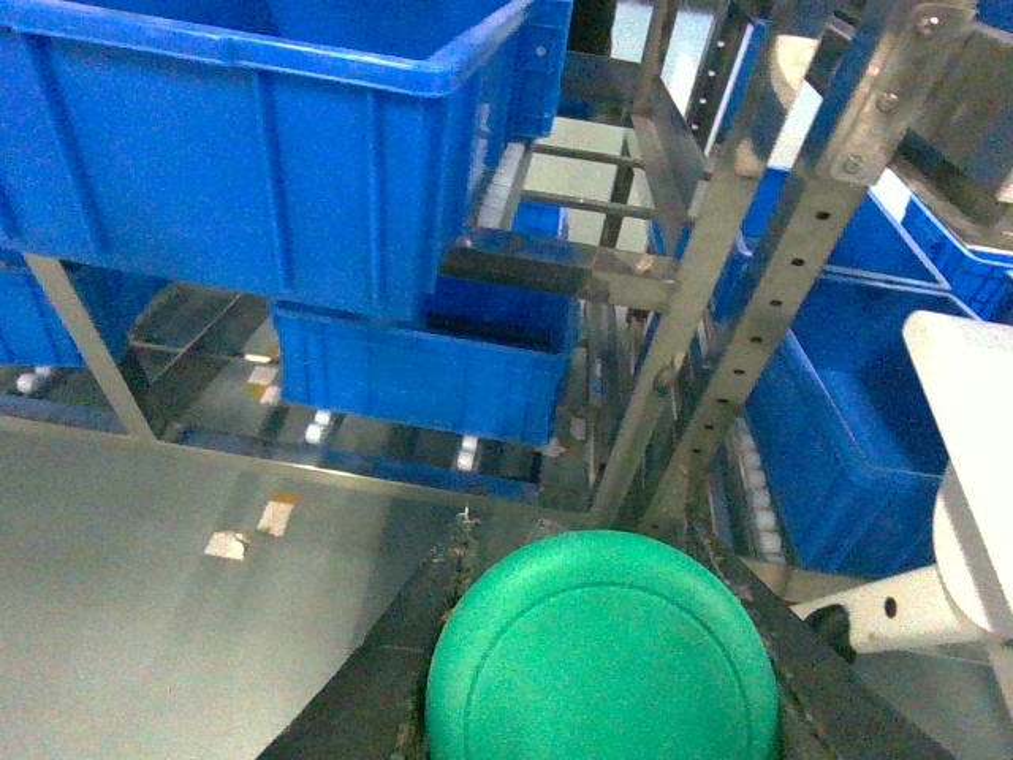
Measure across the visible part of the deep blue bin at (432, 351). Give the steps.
Physical size ≈ 40.7 cm
Opposite edges: (275, 327), (566, 373)
Apparent size = sqrt((566 - 275)^2 + (373 - 327)^2) = 295 px
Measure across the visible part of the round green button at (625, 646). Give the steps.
Physical size ≈ 3.5 cm
Opposite edges: (437, 646), (762, 646)
Apparent size = 762 - 437 = 325 px
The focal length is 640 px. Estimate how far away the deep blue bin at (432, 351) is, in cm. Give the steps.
Distance = focal length * physical size / apparent size = 640 * 40.7 / 295 = 88.3 cm
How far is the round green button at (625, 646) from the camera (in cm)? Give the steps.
Distance = focal length * physical size / apparent size = 640 * 3.5 / 325 = 6.9 cm
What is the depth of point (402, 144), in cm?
36.8
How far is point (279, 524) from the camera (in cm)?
111.0
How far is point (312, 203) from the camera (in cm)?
39.4
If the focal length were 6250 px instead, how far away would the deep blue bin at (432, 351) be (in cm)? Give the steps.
Distance = focal length * physical size / apparent size = 6250 * 40.7 / 295 = 862.3 cm
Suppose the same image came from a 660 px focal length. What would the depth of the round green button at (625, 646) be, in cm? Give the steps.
Distance = focal length * physical size / apparent size = 660 * 3.5 / 325 = 7.1 cm
